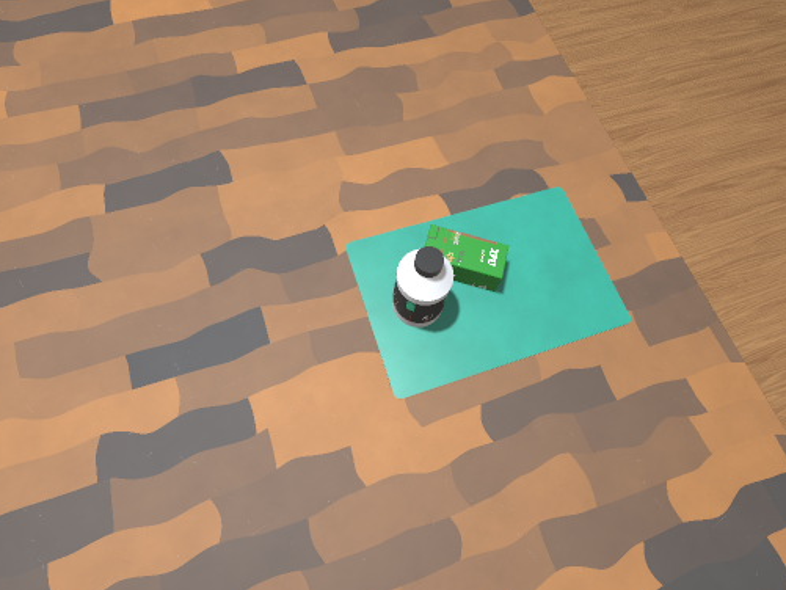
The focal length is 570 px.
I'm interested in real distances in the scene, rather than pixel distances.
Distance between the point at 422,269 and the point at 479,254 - 5 inches
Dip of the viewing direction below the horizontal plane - 68°
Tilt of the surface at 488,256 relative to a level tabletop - 0°
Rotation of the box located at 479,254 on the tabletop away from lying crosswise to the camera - 15°
